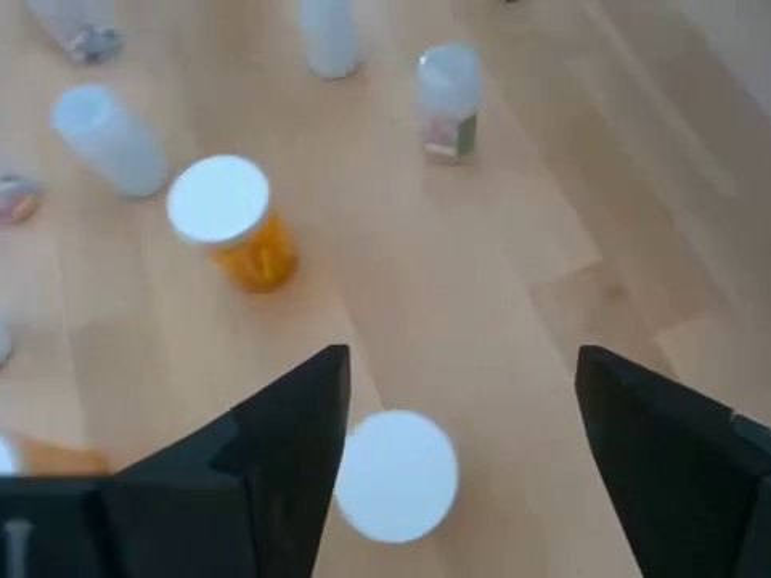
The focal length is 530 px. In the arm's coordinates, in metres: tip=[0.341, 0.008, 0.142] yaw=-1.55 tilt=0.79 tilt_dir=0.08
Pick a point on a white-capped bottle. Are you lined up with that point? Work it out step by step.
White-capped bottle: at (394, 476)
Where the gripper would land if it went straight down: (463, 466)
Error right in the picture ≈ -0.024 m
Error up in the picture ≈ -0.010 m
Picture right, in the arm's axes = (cos(yaw), sin(yaw)) = (cos(-1.55), sin(-1.55)) = (0.021, -1.000)
Picture up, in the arm's axes = (-sin(yaw), cos(yaw)) = (1.000, 0.021)
Move = error right * picture right + error up * picture up = -0.024 * (0.021, -1.000) + (-0.010) * (1.000, 0.021) = (-0.011, 0.024) m
New position = tip + move = (0.341, 0.008) + (-0.011, 0.024) = (0.330, 0.032) m
Distance to move = sqrt((-0.011)^2 + 0.024^2) = 0.026 m
Lined up (within 0.02 m)? 0.026 >= 0.02, so no
